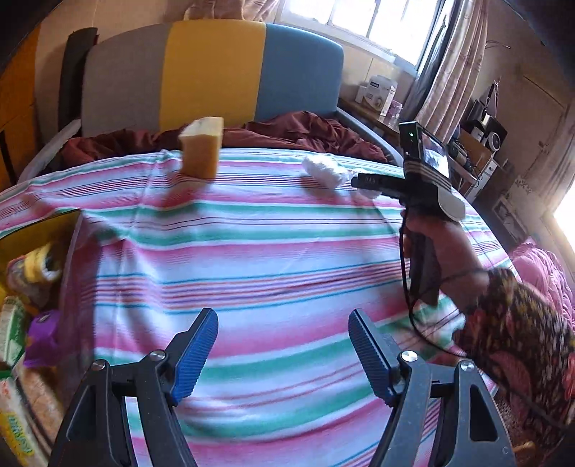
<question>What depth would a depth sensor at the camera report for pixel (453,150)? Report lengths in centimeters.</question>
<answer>approximately 122 centimeters</answer>
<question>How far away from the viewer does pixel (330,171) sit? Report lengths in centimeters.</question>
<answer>approximately 32 centimeters</answer>
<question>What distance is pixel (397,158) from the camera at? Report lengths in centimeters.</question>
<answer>approximately 64 centimeters</answer>
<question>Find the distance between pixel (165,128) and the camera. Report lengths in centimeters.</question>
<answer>approximately 68 centimeters</answer>
